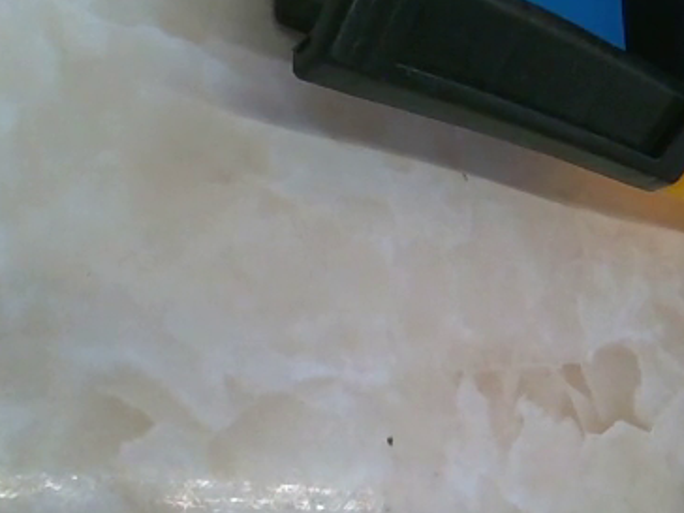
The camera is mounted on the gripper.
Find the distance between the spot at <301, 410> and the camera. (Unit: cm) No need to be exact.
15 cm
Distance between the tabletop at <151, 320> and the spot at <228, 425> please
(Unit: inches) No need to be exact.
1 in
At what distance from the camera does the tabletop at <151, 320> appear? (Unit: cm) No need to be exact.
14 cm
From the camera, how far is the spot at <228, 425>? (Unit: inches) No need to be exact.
6 in
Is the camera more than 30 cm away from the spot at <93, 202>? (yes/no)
no
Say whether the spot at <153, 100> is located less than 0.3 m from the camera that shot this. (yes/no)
yes
